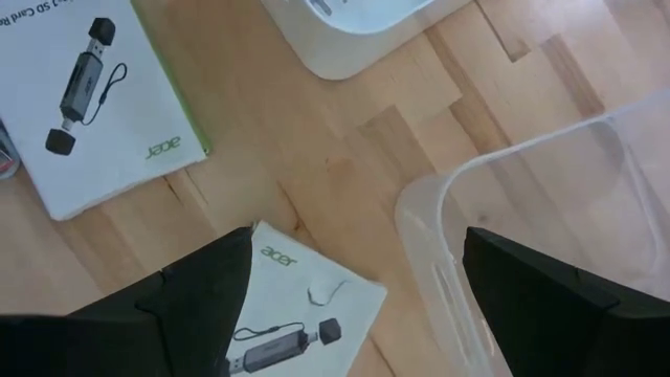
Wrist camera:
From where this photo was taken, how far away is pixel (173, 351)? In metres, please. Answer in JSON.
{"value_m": 0.061}
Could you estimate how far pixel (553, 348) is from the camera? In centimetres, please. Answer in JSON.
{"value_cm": 7.1}
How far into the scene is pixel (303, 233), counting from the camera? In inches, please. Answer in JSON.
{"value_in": 8.1}
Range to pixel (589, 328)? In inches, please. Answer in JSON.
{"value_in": 2.5}
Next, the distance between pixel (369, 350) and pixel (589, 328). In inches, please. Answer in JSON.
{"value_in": 6.5}
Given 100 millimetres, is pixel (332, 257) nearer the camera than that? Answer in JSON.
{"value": false}
